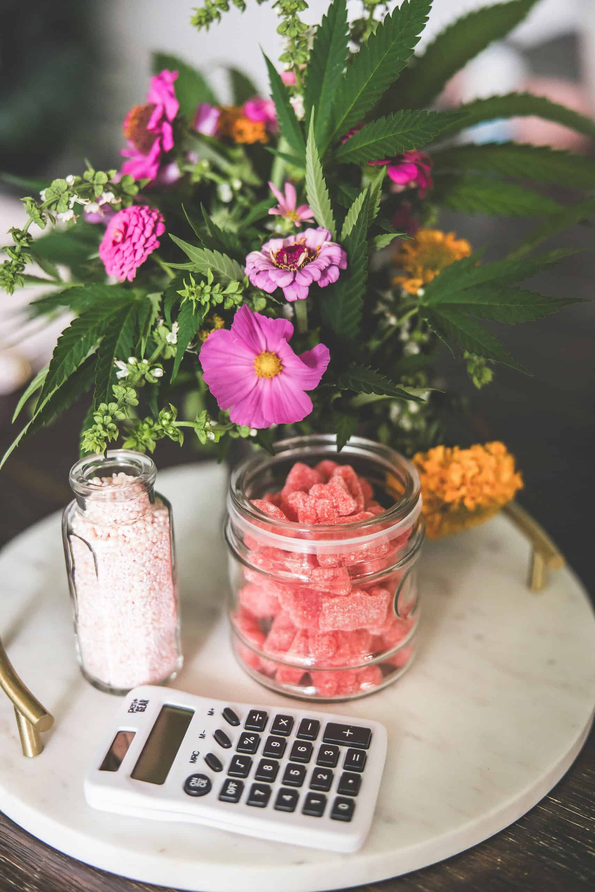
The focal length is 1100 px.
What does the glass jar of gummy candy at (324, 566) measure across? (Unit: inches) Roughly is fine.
3
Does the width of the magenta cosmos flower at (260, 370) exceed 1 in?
Yes.
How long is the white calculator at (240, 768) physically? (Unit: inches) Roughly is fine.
5
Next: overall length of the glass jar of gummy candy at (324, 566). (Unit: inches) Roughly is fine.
5
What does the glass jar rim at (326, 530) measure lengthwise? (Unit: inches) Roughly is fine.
3
